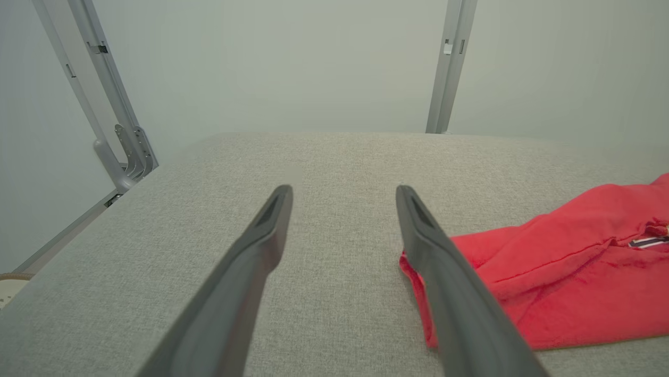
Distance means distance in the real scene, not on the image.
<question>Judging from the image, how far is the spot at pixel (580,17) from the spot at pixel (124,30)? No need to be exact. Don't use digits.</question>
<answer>one hundred twelve centimetres</answer>
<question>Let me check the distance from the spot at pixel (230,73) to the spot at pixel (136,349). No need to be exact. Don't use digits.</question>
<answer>sixty-seven centimetres</answer>
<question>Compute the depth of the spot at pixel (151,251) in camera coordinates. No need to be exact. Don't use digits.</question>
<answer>twenty-six centimetres</answer>
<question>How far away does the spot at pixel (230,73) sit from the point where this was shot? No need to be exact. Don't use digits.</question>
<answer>sixty-eight centimetres</answer>
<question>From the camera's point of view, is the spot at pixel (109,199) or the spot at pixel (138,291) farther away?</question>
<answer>the spot at pixel (109,199)</answer>
